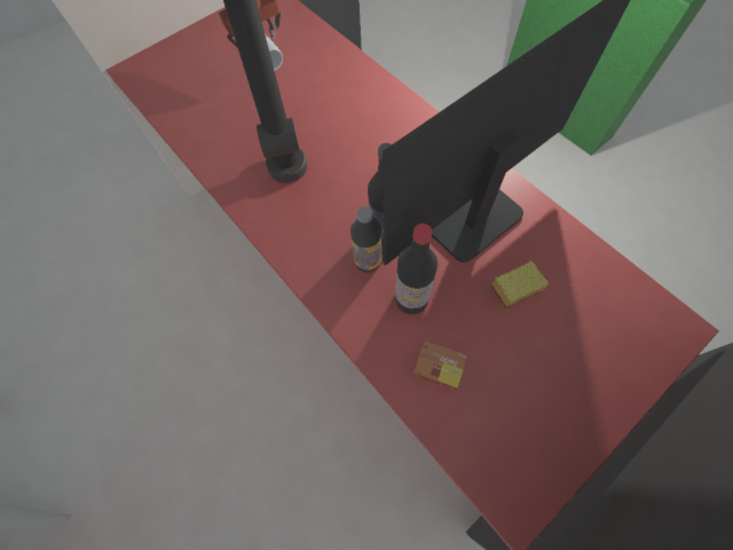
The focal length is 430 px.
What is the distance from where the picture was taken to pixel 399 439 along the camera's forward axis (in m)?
1.48

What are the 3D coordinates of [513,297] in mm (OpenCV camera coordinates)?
(318, 48, 926)

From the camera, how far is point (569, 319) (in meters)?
0.94

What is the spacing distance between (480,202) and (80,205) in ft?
6.04

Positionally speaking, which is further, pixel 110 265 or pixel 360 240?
pixel 110 265

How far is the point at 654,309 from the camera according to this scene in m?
0.94

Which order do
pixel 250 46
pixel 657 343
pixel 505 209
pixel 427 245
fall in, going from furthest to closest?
pixel 505 209 > pixel 657 343 > pixel 250 46 > pixel 427 245

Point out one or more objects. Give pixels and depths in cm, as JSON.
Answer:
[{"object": "sponge", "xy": [519, 284], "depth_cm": 93.7}, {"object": "monitor", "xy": [487, 141], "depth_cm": 77.7}, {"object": "bottle", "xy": [416, 273], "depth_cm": 77.8}]

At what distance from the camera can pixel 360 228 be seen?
33.78 inches

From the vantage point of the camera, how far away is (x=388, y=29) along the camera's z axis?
7.726 ft

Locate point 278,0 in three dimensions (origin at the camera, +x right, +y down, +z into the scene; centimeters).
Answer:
(-29.4, -91.9, 143.8)

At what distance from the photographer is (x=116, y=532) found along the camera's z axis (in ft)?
4.56

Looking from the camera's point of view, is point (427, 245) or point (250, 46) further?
point (250, 46)

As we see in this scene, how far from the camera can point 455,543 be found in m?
1.34

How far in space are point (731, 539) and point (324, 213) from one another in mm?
907

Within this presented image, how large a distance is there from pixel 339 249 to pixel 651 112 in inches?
73.99

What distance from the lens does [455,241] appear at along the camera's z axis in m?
1.02

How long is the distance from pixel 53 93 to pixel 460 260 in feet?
7.91
